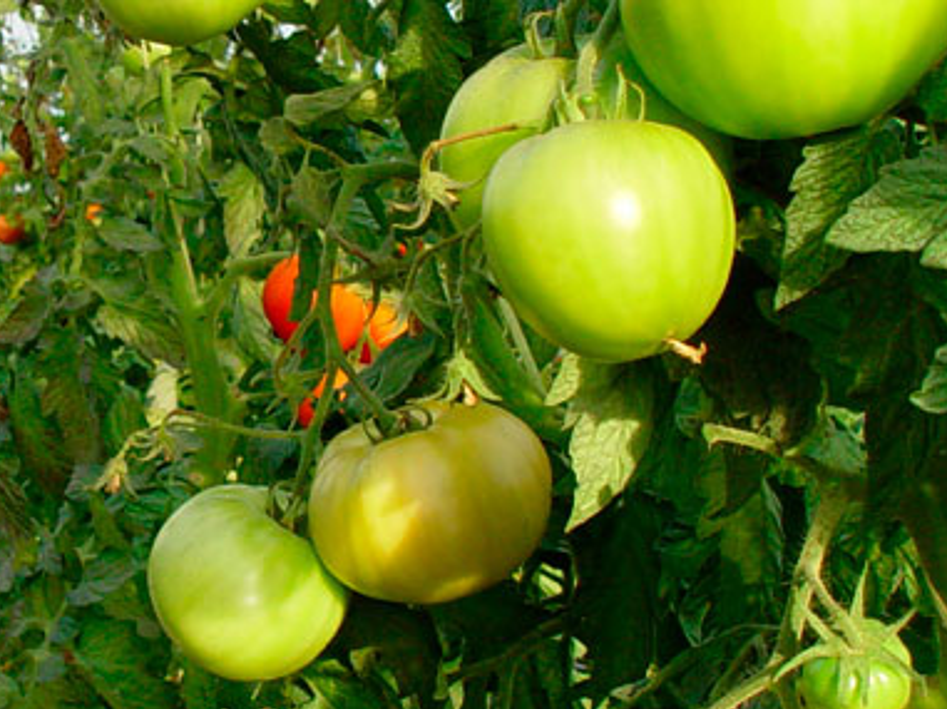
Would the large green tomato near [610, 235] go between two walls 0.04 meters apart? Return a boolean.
false
